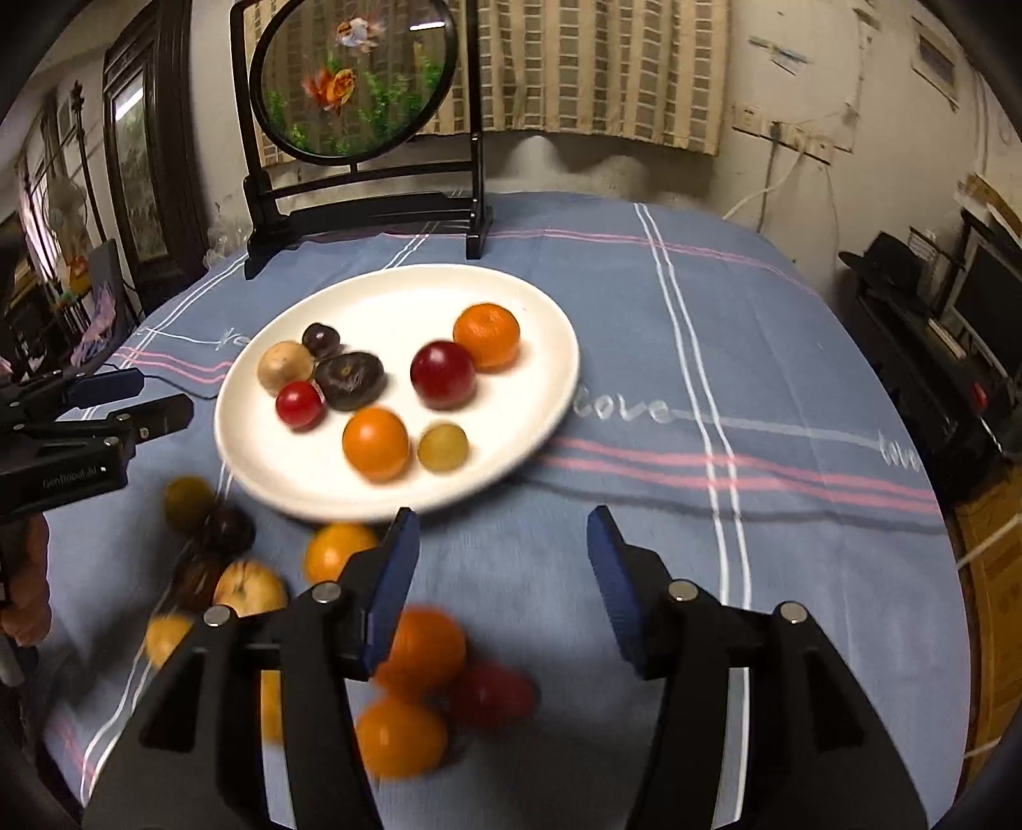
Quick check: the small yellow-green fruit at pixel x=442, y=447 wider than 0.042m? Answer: No.
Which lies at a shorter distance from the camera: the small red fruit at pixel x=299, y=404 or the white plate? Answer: The small red fruit.
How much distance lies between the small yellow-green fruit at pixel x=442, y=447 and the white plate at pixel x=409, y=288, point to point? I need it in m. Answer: 0.192m.
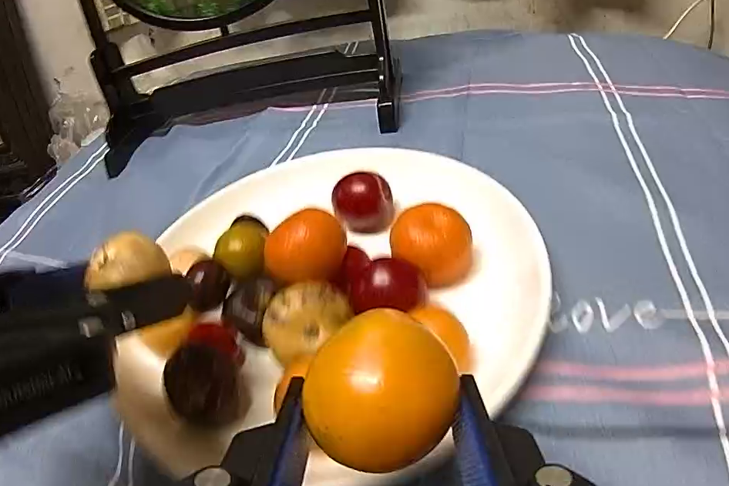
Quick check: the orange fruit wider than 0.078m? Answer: No.
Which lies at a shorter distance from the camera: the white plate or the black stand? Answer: The white plate.
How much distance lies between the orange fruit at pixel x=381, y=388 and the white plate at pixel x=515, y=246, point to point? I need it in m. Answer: 0.174m.
